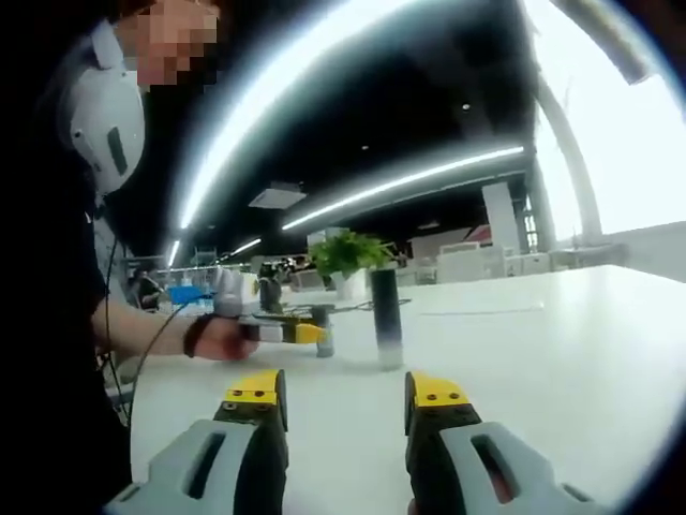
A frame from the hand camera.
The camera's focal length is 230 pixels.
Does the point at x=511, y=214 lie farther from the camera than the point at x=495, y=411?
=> yes
